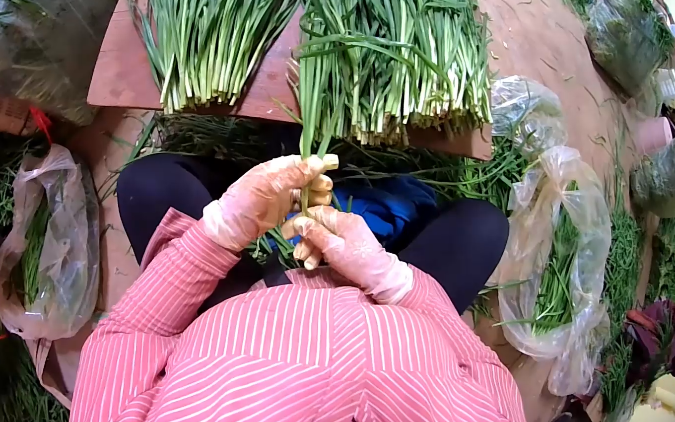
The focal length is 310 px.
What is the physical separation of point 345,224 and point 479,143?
0.36m

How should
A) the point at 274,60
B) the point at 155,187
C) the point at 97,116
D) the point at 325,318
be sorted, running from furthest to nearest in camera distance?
the point at 97,116, the point at 274,60, the point at 155,187, the point at 325,318

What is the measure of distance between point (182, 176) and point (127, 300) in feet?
0.60

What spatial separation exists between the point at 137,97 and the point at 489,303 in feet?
3.70

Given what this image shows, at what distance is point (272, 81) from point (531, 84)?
713 mm

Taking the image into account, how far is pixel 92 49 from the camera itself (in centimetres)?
47.9

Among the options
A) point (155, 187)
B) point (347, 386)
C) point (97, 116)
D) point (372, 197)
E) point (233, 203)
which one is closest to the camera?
point (347, 386)

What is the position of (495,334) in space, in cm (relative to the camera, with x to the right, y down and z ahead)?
(61.6, 46.3, 97.6)

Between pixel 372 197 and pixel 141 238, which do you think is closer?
pixel 141 238

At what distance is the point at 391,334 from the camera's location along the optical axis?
278 millimetres

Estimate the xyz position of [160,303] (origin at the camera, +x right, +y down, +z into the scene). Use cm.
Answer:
(-18.4, 10.1, 27.3)

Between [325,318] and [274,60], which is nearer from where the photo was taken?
[325,318]

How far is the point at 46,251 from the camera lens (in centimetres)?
52.6

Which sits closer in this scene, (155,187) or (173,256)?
(173,256)

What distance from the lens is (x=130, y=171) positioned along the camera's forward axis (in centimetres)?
31.9

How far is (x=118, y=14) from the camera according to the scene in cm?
38.2

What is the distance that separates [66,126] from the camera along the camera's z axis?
0.68 m

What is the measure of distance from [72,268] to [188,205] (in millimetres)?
601

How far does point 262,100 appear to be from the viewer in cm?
45.6

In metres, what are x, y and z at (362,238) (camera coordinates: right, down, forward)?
(0.027, 0.030, 0.336)

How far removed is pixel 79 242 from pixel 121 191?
542 mm

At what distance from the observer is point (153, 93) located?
412 millimetres

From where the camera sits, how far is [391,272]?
1.108 feet
